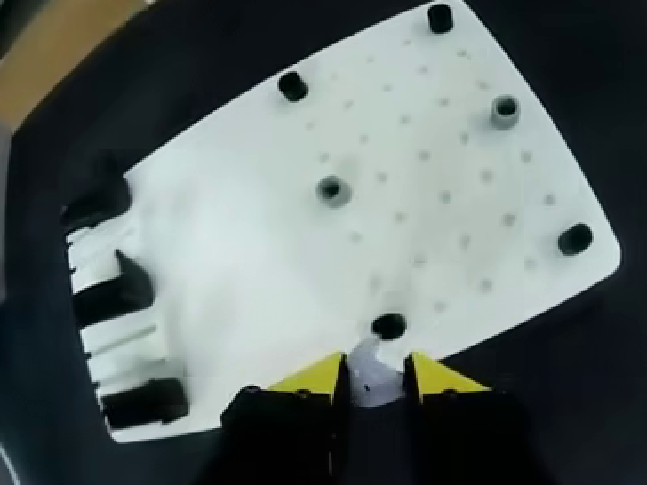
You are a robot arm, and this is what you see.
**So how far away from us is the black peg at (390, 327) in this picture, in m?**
0.14

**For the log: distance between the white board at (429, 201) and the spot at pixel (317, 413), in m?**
0.10

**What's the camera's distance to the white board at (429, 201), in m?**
0.15

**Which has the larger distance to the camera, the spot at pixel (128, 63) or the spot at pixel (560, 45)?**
spot at pixel (128, 63)

